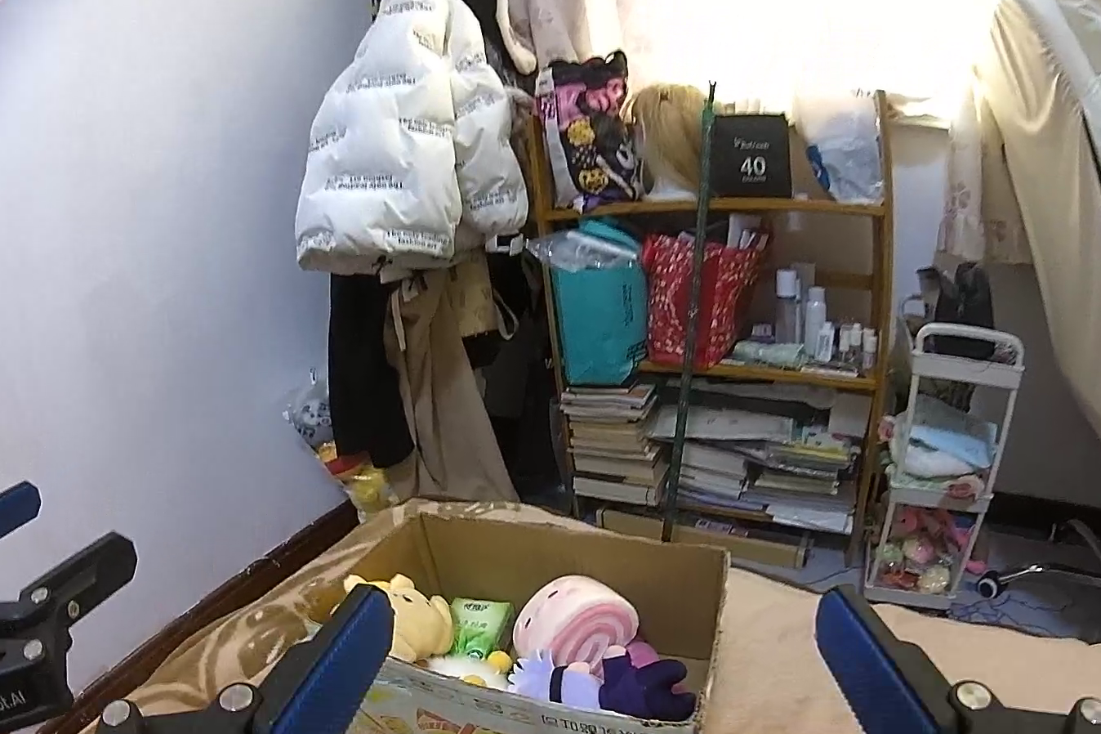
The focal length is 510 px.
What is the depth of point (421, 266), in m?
0.94
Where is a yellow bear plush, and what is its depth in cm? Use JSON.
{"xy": [424, 622], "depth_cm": 30.1}
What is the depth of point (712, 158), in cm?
79.8
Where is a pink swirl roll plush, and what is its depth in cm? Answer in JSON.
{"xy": [573, 618], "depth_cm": 29.4}
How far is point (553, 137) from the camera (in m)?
0.85
